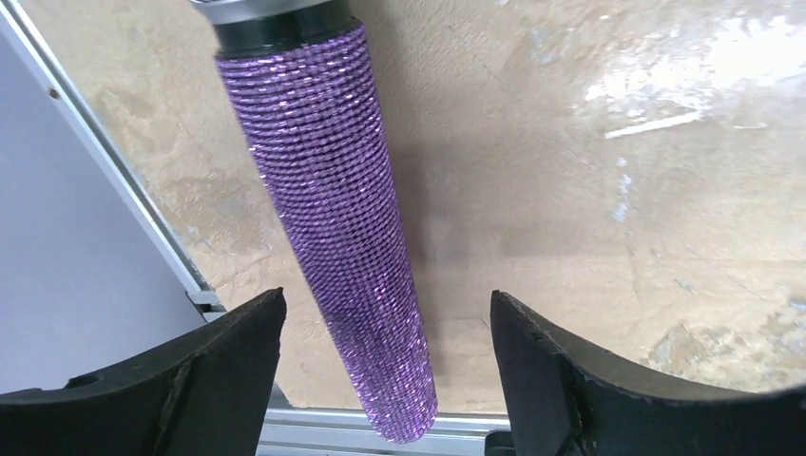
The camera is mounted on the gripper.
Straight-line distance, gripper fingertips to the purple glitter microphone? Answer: roughly 8.3 centimeters
